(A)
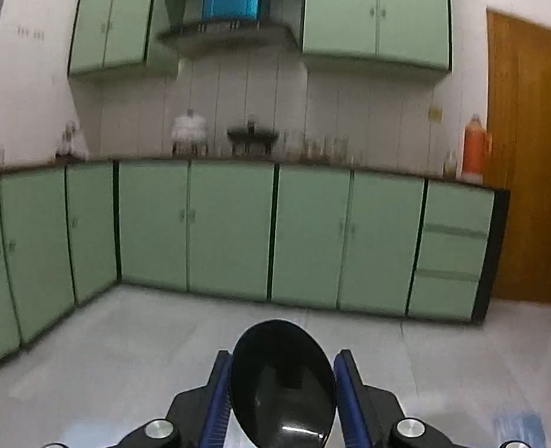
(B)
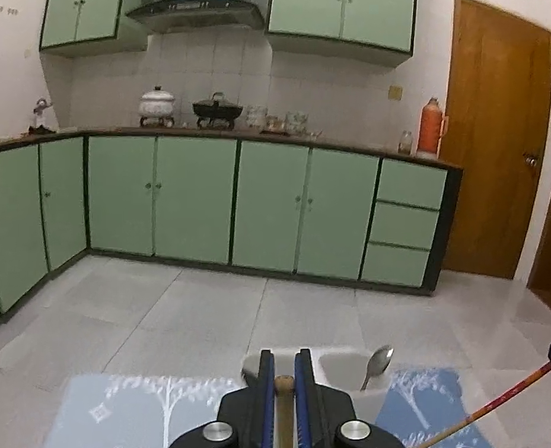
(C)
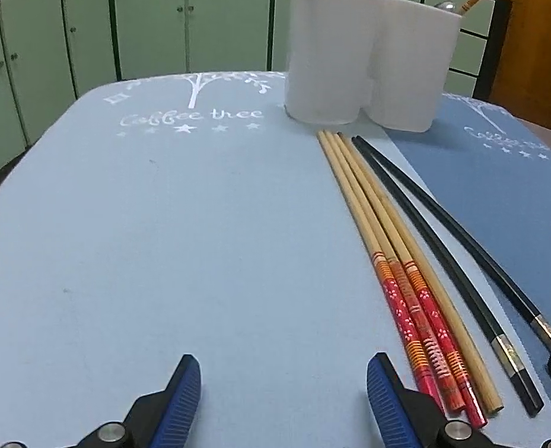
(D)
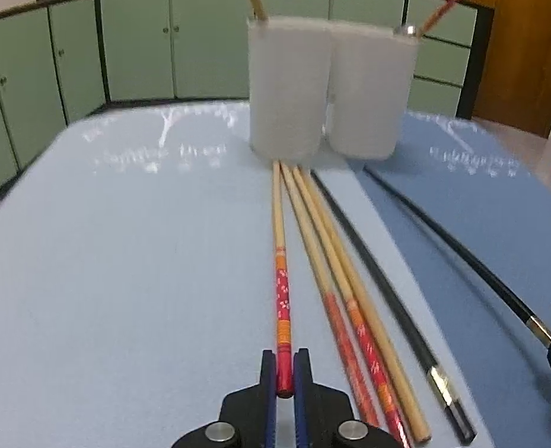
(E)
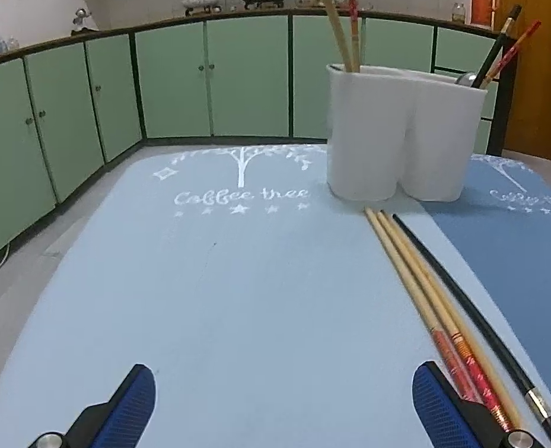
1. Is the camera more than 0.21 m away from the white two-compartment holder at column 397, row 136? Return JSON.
{"answer": true}
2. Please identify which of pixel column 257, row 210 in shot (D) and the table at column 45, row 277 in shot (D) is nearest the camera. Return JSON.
{"answer": "table at column 45, row 277 in shot (D)"}
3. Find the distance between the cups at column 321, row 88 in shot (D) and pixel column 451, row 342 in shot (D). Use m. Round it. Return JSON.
{"answer_m": 0.2}
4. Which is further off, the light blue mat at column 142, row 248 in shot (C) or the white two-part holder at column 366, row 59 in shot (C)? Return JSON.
{"answer": "white two-part holder"}
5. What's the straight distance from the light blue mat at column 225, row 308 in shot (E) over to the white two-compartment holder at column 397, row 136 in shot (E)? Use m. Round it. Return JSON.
{"answer_m": 0.2}
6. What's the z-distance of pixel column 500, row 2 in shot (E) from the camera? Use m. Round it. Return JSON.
{"answer_m": 1.7}
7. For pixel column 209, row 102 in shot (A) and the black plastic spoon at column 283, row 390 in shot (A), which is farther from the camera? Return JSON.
{"answer": "pixel column 209, row 102 in shot (A)"}
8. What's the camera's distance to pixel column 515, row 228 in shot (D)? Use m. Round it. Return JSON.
{"answer_m": 0.3}
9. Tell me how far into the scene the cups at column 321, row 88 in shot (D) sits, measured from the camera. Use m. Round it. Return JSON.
{"answer_m": 0.3}
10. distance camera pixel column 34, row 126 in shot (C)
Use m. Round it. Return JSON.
{"answer_m": 1.3}
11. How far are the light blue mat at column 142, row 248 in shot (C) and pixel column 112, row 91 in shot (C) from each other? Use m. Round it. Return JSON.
{"answer_m": 0.3}
